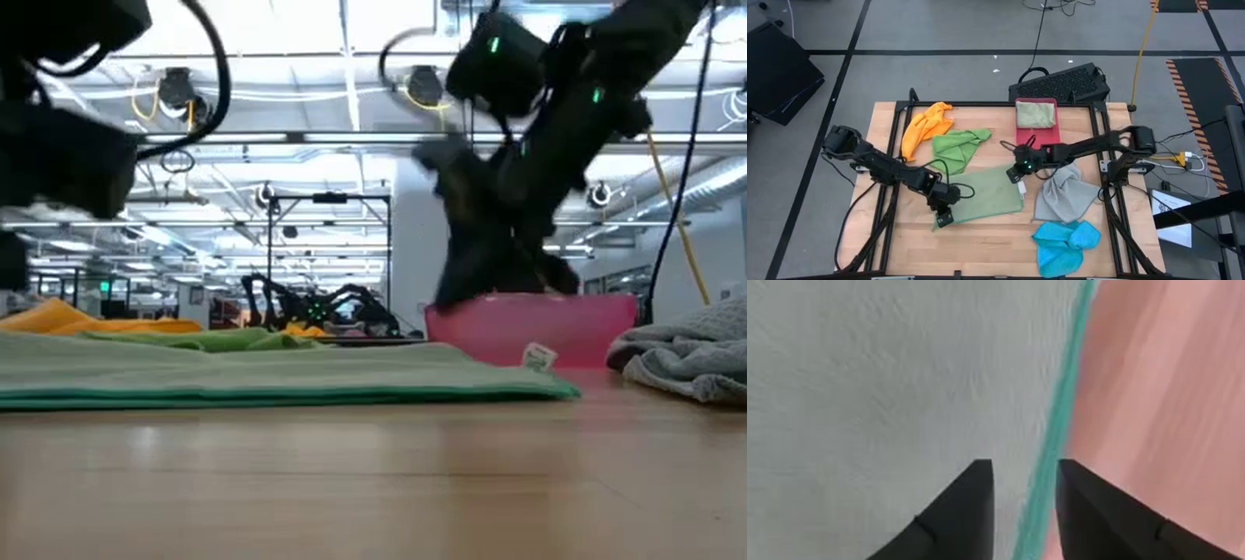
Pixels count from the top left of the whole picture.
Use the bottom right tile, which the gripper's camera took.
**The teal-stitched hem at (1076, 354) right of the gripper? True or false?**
True.

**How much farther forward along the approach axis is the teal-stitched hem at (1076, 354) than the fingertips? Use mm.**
43 millimetres forward.

